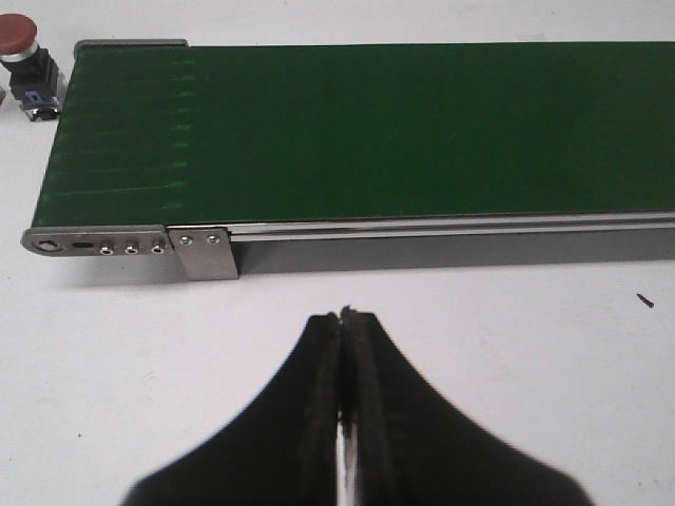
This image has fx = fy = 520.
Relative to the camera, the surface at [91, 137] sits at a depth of 33.6 cm.
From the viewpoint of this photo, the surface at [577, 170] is 34.2 cm away.
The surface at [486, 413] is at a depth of 33.0 cm.
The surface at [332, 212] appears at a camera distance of 31.5 cm.
